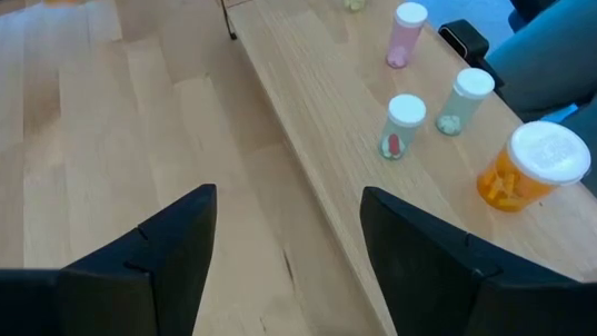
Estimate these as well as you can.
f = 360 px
The span of the orange bottle at <541, 161> from edge to edge is 4.7cm.
